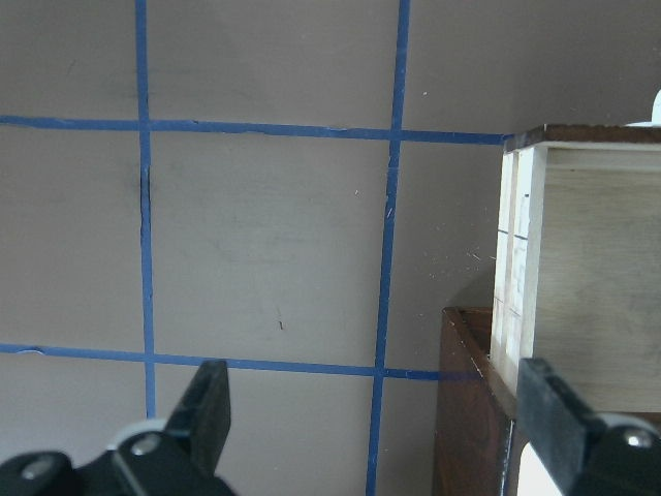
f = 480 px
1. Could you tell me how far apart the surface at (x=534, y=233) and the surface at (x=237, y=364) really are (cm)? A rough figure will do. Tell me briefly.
About 33 centimetres, straight-line.
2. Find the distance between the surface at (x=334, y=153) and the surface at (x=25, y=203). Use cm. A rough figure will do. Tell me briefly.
Looks like 31 centimetres.
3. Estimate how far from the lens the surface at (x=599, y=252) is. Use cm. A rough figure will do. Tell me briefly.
34 centimetres.
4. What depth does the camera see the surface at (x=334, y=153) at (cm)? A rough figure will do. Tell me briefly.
About 46 centimetres.
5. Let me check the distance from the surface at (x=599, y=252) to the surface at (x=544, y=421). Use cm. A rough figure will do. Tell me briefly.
It's about 26 centimetres.
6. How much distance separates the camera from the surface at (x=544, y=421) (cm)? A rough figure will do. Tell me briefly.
About 12 centimetres from the camera.
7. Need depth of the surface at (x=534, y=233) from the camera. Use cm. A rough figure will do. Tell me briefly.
About 29 centimetres from the camera.
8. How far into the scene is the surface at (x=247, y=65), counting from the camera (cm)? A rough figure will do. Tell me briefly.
Maybe 44 centimetres.
